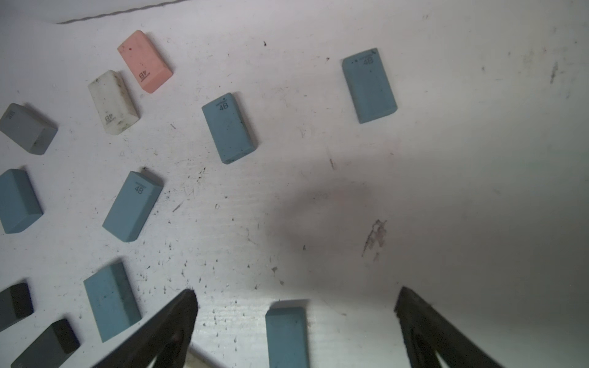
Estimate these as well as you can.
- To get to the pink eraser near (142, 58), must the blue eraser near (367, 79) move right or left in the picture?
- left
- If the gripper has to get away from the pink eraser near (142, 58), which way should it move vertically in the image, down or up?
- down
